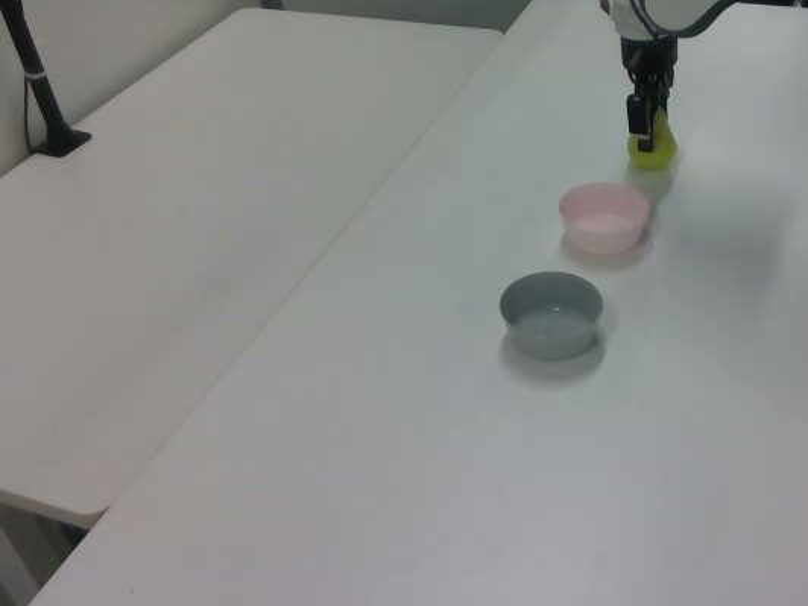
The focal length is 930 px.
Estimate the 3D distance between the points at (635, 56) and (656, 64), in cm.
3.0
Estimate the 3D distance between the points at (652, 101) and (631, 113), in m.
0.04
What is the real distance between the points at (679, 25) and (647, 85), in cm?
19.3
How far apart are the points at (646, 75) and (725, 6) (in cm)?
21.4
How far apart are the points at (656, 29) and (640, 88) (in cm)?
9.0
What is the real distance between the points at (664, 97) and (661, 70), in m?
0.11
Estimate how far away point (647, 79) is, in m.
1.23
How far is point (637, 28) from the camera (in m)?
1.18
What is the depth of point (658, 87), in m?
1.25
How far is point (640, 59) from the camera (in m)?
1.22
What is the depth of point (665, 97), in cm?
132.5
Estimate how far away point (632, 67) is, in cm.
123.1
